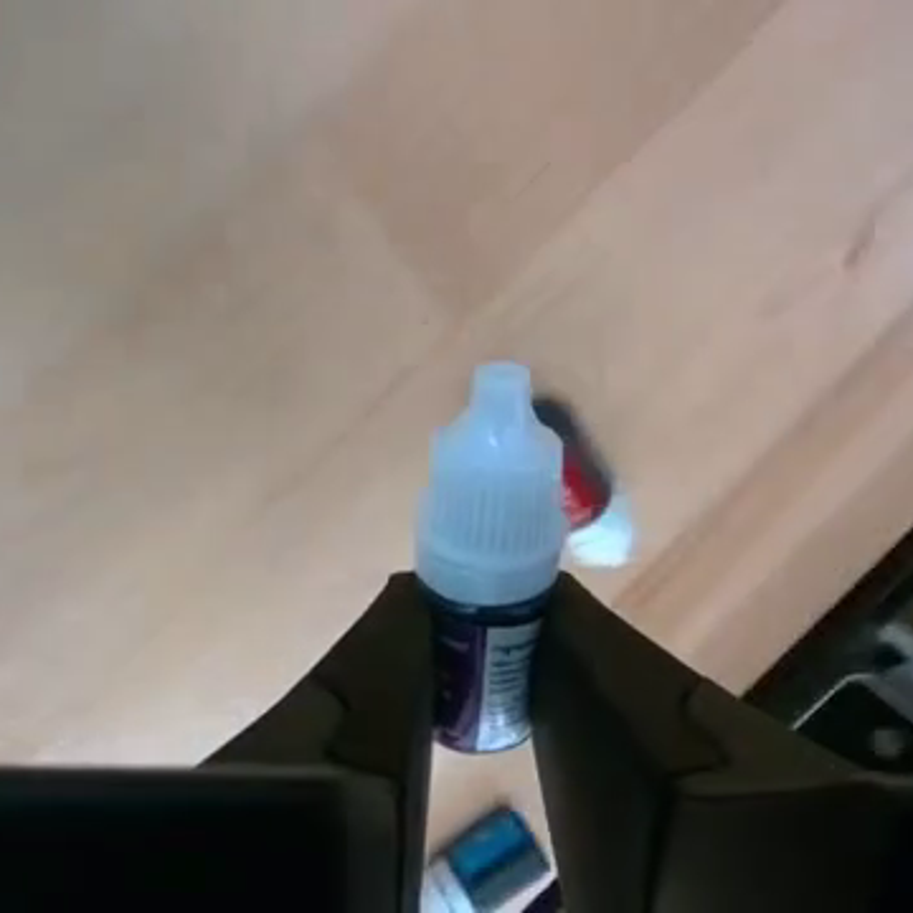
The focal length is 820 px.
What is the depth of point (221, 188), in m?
0.122
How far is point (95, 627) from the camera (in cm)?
14.6
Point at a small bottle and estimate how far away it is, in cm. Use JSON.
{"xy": [493, 523], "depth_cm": 9.1}
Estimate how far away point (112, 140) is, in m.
0.112
